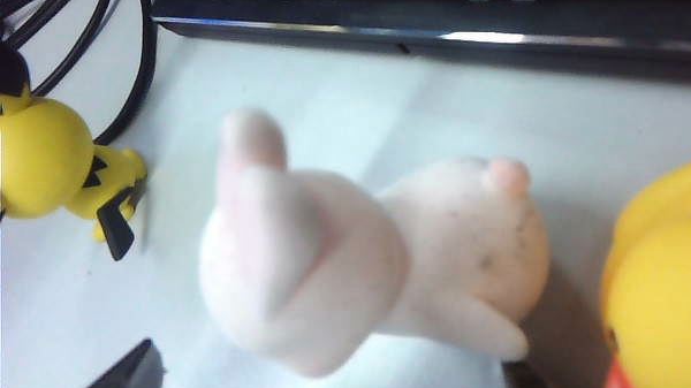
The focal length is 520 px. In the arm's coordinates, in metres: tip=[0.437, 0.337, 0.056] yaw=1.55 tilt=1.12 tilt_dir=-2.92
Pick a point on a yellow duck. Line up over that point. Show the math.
Yellow duck: pixel (674, 296)
Going straight down, the gripper lands at: (326, 347)
Gap right in the picture ≈ 0.057 m
Gap up in the picture ≈ 0.001 m
Picture right, in the arm's axes = (cos(yaw), sin(yaw)) = (cos(1.55), sin(1.55)) = (0.021, 1.000)
Picture up, in the arm's axes = (-sin(yaw), cos(yaw)) = (-1.000, 0.021)
Move = gap right × picture right + gap up × picture up = 0.057 × (0.021, 1.000) + 0.001 × (-1.000, 0.021) = (0.000, 0.057) m
Target = tip + move = (0.437, 0.337) + (0.000, 0.057) = (0.437, 0.394) m
Distance to move = √(0.000² + 0.057²) = 0.057 m
Already lined up (within 0.02 m)? 0.057 ≥ 0.02, so no
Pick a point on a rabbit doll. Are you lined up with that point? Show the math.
Rabbit doll: pixel (358, 261)
Going straight down, the gripper lands at: (326, 347)
Gap right in the picture ≈ 0.016 m
Gap up in the picture ≈ 0.009 m
Picture right, in the arm's axes = (cos(yaw), sin(yaw)) = (cos(1.55), sin(1.55)) = (0.021, 1.000)
Picture up, in the arm's axes = (-sin(yaw), cos(yaw)) = (-1.000, 0.021)
Move = gap right × picture right + gap up × picture up = 0.016 × (0.021, 1.000) + 0.009 × (-1.000, 0.021) = (-0.009, 0.016) m
Target = tip + move = (0.437, 0.337) + (-0.009, 0.016) = (0.428, 0.353) m
Distance to move = √((-0.009)² + 0.016²) = 0.018 m
Lined up (within 0.02 m)? 0.018 < 0.02, so yes
